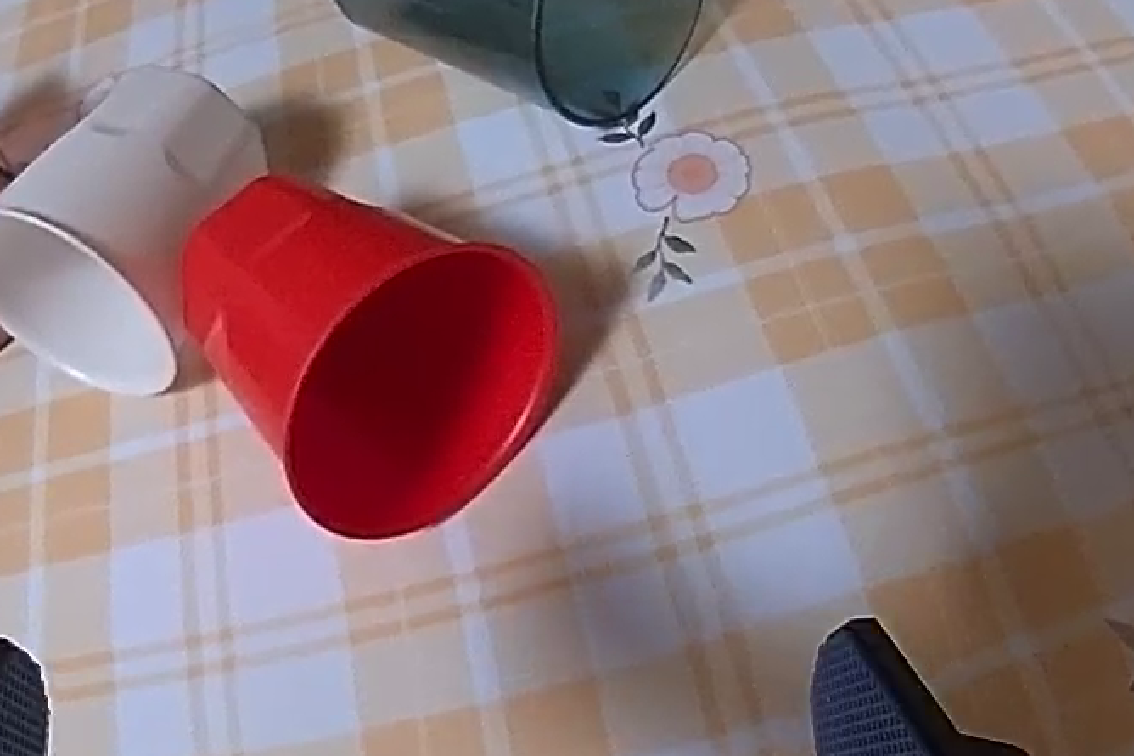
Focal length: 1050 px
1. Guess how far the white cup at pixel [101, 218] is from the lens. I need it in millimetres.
223 millimetres
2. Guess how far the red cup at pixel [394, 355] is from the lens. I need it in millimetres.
231 millimetres
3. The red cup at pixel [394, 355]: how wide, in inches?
3.1 inches
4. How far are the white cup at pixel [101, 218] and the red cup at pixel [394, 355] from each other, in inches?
2.8 inches
